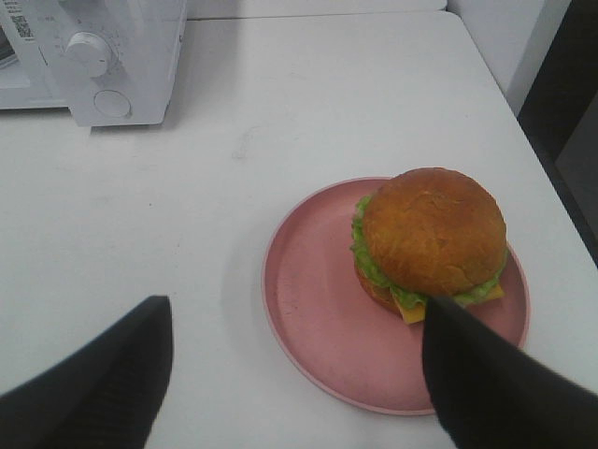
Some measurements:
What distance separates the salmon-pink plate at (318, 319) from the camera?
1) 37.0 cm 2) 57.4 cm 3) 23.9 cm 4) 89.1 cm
1) 37.0 cm

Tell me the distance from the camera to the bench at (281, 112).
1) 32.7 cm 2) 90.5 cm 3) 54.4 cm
3) 54.4 cm

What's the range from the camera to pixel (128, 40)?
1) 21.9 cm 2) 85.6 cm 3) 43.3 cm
3) 43.3 cm

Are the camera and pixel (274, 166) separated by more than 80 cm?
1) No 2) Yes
1) No

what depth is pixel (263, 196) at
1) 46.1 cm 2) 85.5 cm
1) 46.1 cm

